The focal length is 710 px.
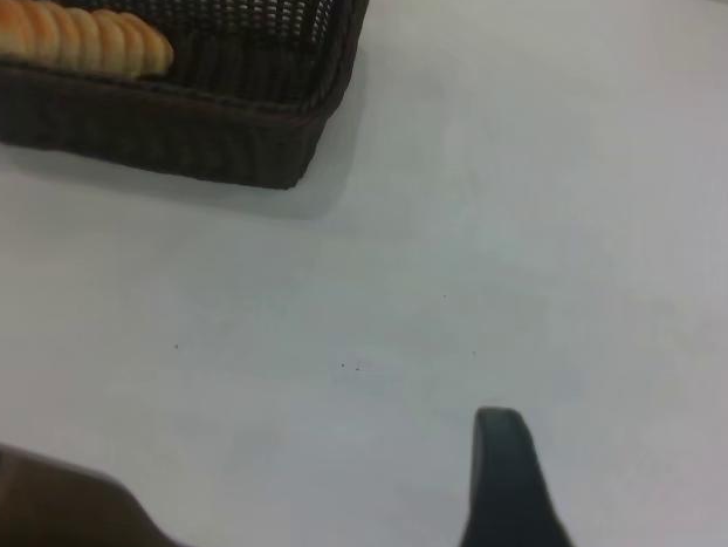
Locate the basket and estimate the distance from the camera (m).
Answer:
(166, 123), 0.464 m

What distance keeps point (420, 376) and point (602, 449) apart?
0.120 metres

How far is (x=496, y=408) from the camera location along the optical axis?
0.454m

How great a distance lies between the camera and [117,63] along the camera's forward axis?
505mm

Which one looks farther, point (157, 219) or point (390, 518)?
point (157, 219)

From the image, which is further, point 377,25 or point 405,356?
point 377,25

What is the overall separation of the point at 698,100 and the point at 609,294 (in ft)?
0.747

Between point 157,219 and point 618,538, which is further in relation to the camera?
point 157,219

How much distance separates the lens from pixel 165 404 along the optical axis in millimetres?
437

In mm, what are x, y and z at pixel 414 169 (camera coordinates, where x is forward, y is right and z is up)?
(553, 39, 81)

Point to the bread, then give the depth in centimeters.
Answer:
[83, 43], 48.2 centimeters

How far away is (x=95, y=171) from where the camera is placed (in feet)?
1.721

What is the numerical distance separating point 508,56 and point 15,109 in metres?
0.396

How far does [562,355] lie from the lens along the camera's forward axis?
478 mm

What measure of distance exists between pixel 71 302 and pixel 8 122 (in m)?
0.141

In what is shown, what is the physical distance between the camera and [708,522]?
1.404 ft

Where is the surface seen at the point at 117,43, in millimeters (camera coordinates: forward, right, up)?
(498, -170, 159)

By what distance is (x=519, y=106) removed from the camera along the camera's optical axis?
0.598m

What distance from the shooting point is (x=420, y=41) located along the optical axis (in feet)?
2.064
